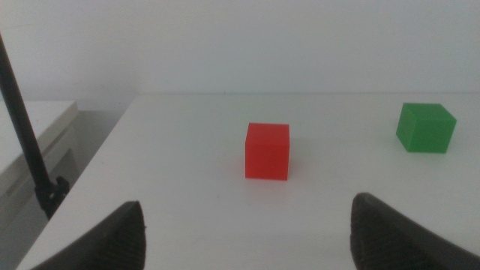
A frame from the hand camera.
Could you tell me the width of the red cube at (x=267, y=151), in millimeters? 51 millimeters
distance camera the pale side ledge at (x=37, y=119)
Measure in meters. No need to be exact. 0.58 meters
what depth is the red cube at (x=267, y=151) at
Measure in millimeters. 402 millimeters
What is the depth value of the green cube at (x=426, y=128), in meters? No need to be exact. 0.45 meters
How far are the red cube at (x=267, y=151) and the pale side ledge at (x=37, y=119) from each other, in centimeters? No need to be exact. 41 centimeters
